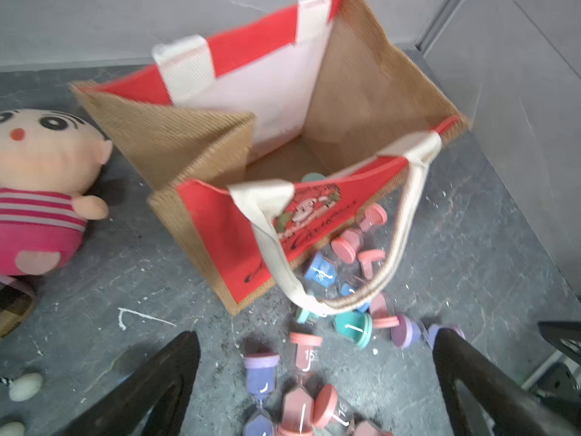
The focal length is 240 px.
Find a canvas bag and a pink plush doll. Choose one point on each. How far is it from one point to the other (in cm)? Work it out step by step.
Canvas bag: pixel (293, 96), depth ≈ 31.5 cm
Pink plush doll: pixel (37, 152), depth ≈ 25.6 cm
Offset in the image plane ≈ 27.8 cm
Depth offset = 31.5 − 25.6 = 5.9 cm
Distance = √(offset in the image plane² + depth offset²) = √(27.8² + 5.9²) = 28.4 cm
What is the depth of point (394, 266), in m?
0.221
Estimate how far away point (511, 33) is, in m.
0.542
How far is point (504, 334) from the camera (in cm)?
42.8
